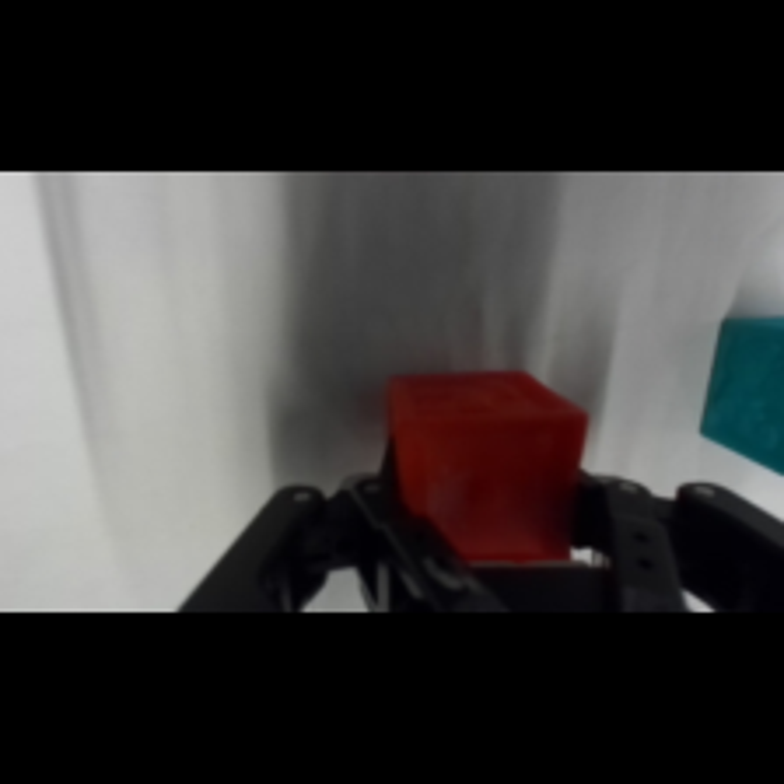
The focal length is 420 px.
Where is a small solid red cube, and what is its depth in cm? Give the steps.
Pixel: (491, 460)
Edges: (400, 469), (579, 469)
Size in the image = 579 - 400 = 179 px
Actual size ~ 5.1 cm
Depth = focal length * actual size / size in the image = 420 * 5.1 / 179 = 12.0 cm
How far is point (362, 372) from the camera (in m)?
0.181
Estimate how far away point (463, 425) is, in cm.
11.5
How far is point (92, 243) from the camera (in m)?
0.159
